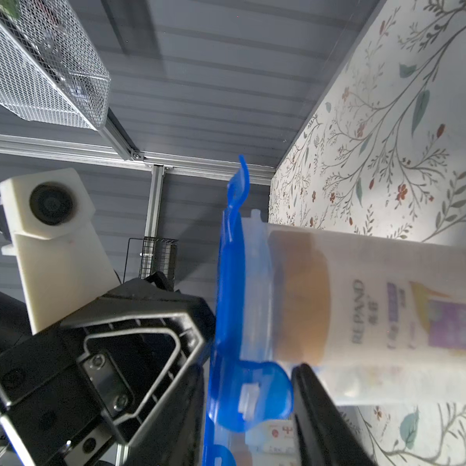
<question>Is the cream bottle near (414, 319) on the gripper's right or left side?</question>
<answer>Should be right.</answer>
